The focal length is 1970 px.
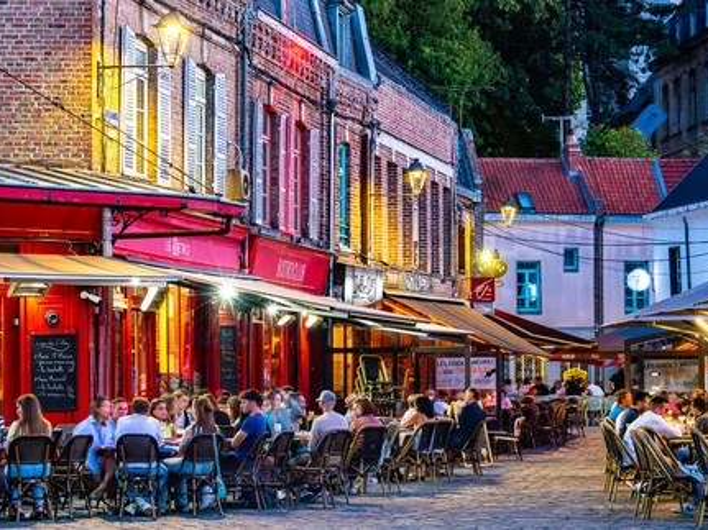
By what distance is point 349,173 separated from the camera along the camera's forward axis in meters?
34.8

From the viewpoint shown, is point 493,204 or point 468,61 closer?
point 468,61

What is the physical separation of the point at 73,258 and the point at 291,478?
3215mm

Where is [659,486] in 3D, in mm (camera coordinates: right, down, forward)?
(2897, 2103, 18663)

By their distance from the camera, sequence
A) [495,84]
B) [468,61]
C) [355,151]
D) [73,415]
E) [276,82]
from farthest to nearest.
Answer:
[495,84]
[468,61]
[355,151]
[276,82]
[73,415]

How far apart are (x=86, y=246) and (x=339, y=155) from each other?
500 inches

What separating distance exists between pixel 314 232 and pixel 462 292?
13.1 m

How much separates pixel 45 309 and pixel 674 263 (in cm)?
4203

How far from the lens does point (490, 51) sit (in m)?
59.8

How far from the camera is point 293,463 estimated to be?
20866 millimetres

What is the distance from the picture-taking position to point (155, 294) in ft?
77.3

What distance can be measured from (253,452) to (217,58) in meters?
8.98

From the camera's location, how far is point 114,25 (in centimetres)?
2263

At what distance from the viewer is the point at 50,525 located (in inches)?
673

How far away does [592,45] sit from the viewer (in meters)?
73.1

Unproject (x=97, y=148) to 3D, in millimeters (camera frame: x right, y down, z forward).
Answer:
(-2856, -1300, 21995)

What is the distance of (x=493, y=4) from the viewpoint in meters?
65.3

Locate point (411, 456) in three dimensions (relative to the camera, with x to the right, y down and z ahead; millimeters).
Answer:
(697, 2330, 23885)

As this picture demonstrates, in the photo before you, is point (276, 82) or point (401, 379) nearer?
point (276, 82)

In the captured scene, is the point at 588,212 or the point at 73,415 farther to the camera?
the point at 588,212

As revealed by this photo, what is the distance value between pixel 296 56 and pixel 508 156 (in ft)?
124

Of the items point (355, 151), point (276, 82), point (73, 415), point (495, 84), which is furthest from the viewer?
point (495, 84)

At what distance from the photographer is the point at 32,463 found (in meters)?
17.6
